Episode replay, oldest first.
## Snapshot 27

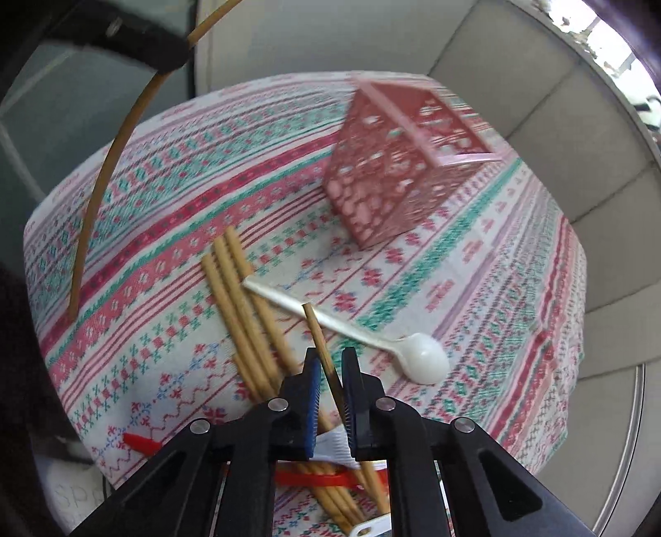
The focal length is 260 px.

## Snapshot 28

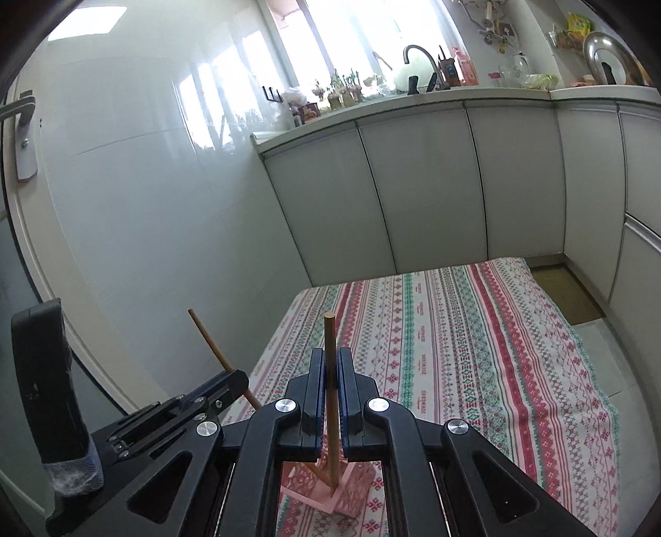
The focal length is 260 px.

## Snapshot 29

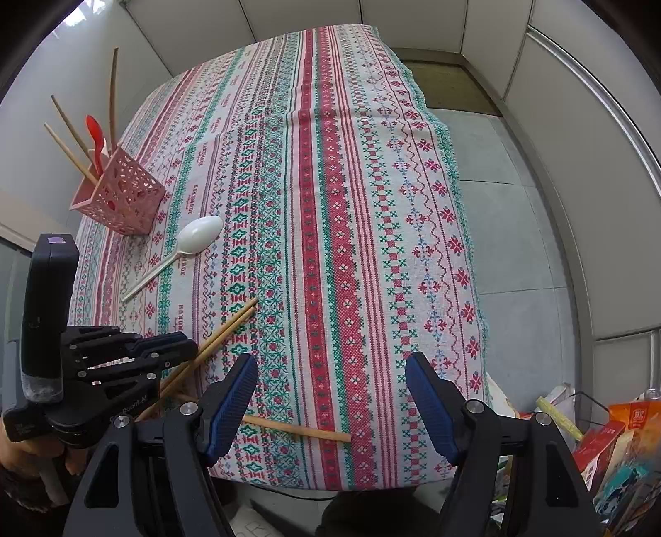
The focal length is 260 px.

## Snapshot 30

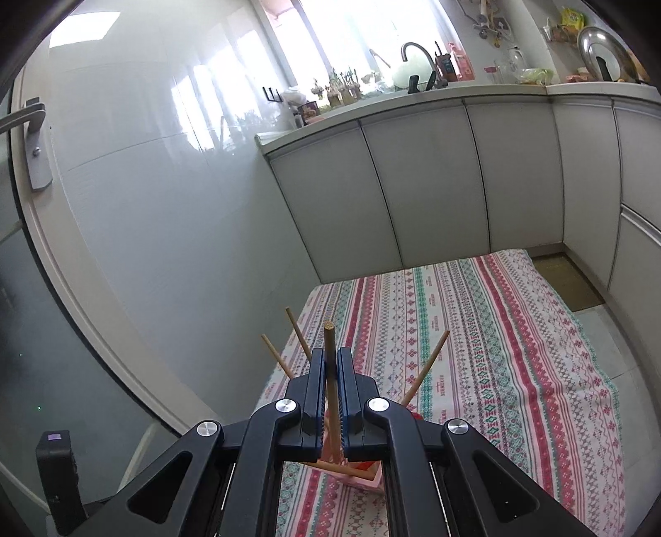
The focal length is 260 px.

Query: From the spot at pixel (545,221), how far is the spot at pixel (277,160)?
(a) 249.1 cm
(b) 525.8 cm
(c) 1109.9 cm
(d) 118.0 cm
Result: d
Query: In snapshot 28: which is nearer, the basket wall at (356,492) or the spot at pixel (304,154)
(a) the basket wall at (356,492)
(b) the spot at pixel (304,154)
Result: a
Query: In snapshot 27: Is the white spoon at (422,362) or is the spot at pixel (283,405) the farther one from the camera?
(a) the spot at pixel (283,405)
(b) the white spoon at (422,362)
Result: b
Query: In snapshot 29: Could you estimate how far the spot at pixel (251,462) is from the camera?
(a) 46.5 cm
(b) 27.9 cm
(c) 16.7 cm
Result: c
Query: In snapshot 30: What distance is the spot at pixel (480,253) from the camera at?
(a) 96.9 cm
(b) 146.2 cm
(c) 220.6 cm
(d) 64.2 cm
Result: a
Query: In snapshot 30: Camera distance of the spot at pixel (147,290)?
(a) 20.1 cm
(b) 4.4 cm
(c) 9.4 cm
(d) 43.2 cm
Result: d
